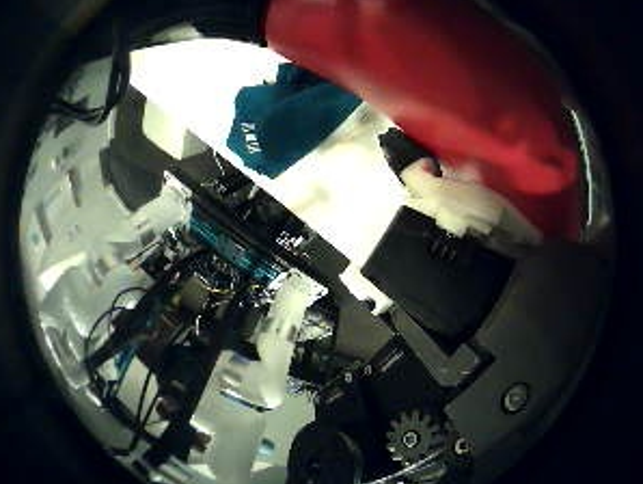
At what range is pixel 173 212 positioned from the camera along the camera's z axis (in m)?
0.338

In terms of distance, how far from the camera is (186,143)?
66.6 cm

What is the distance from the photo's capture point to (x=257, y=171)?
34.5 cm

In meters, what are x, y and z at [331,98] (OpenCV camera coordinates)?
(0.014, -0.196, 0.174)

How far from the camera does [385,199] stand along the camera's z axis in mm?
335

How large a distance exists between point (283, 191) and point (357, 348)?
2.892m

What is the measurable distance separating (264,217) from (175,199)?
0.477m

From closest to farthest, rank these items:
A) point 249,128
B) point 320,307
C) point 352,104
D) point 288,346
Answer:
point 352,104, point 249,128, point 288,346, point 320,307

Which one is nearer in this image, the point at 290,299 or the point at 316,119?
the point at 316,119

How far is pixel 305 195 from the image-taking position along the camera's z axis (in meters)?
0.367

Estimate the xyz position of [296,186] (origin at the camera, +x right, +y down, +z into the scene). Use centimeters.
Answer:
(-5.7, -12.6, 35.9)

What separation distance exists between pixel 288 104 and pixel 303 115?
0.027 meters

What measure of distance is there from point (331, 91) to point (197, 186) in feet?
1.330

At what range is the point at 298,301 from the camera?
0.437 metres

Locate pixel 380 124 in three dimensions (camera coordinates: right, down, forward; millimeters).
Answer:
(112, -219, 250)

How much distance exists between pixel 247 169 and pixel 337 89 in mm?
279

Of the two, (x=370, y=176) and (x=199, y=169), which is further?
(x=199, y=169)

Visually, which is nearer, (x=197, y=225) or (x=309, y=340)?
(x=197, y=225)

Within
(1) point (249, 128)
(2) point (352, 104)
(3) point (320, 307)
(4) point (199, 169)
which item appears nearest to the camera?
(2) point (352, 104)

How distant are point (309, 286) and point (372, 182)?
318mm

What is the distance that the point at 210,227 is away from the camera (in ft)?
1.320

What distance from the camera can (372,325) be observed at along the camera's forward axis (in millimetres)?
1852

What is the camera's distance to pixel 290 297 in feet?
1.425
